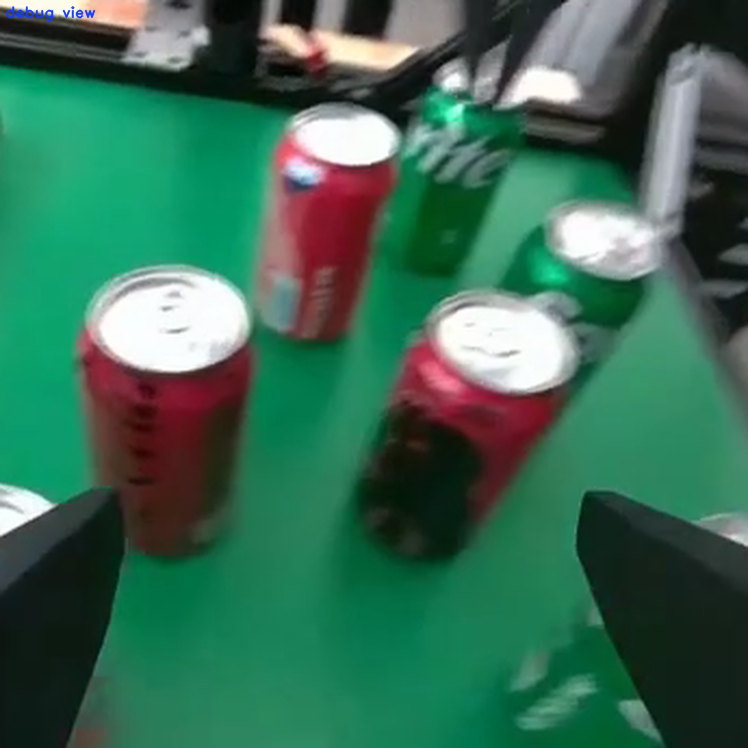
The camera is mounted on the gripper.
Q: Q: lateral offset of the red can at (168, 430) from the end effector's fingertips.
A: 5.3 cm to the left
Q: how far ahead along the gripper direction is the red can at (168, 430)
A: 13.1 cm
